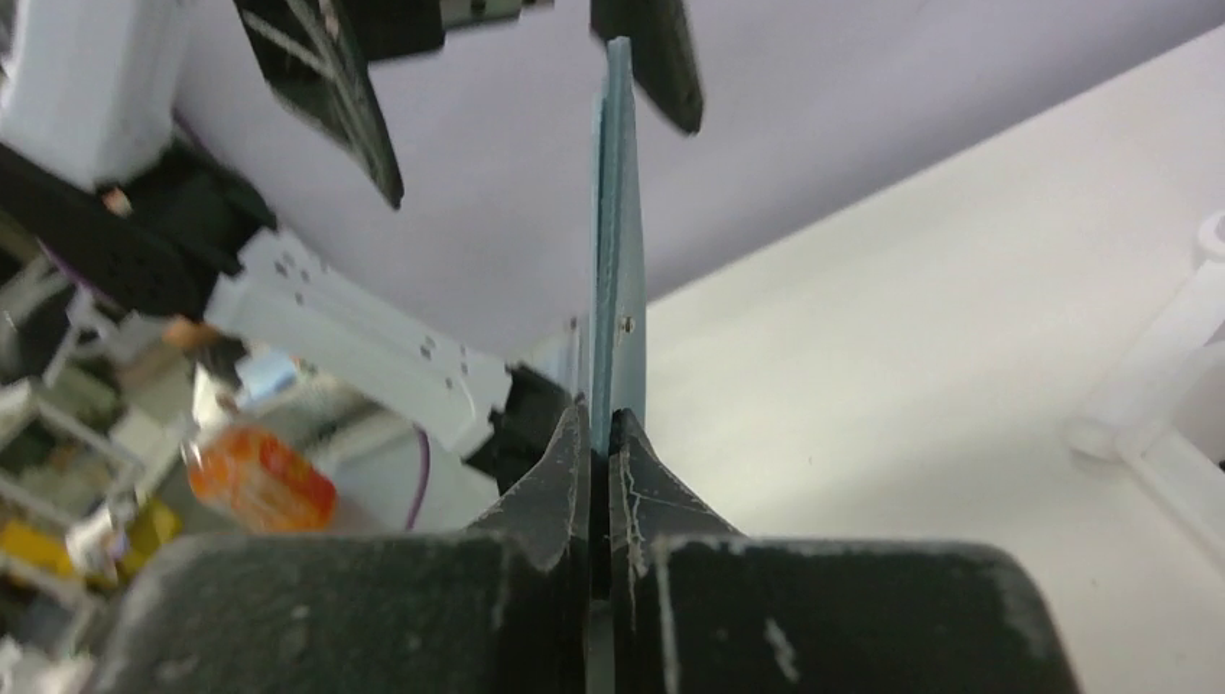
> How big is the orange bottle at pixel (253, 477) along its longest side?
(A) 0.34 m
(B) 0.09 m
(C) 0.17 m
(C)
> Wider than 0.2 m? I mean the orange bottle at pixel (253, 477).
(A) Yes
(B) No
(B)
